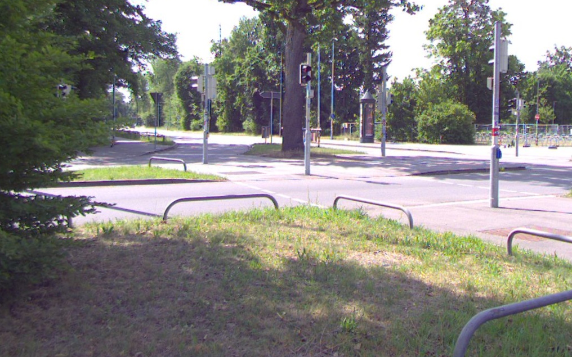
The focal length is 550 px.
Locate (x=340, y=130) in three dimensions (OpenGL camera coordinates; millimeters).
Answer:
(7182, 6102, -72116)

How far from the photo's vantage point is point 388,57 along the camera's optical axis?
68960 millimetres

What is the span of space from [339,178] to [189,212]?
281 inches

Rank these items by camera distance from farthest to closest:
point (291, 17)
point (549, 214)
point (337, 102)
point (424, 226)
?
point (337, 102), point (291, 17), point (549, 214), point (424, 226)

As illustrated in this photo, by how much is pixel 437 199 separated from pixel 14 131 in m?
9.07

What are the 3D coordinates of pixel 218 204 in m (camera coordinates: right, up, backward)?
(-1.23, -0.45, -10.28)

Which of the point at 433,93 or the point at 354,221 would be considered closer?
the point at 354,221

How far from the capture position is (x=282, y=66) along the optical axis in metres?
24.6

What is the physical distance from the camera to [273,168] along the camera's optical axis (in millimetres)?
16656

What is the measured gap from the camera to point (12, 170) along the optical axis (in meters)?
4.03

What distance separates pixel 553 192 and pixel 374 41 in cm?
5973

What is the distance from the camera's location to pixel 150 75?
35.0m

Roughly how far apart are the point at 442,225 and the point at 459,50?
246ft

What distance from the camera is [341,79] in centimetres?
7268

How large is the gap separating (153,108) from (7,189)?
30.0 m

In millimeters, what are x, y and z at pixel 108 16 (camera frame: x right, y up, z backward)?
(-9663, 8535, -29970)

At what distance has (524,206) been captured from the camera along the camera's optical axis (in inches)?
401

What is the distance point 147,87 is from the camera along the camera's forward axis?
32926 millimetres

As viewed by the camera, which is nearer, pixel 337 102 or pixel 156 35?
pixel 156 35

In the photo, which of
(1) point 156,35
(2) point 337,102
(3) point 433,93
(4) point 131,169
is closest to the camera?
(4) point 131,169

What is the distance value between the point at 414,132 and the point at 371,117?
8.73 metres

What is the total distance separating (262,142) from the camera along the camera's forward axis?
102 feet

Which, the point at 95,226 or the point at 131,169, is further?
the point at 131,169
